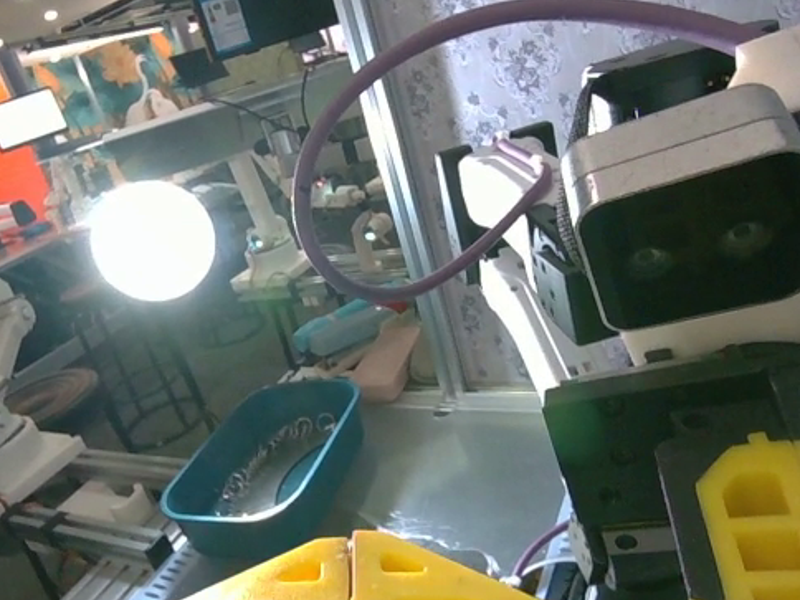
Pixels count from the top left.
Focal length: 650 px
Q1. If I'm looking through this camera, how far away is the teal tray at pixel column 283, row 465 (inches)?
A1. Approximately 29.6 in.

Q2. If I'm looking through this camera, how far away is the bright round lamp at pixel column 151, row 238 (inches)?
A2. Approximately 28.1 in.

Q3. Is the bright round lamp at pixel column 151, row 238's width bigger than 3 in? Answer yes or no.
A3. yes

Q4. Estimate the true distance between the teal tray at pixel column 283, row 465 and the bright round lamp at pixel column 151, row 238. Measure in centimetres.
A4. Just about 29.8 cm.

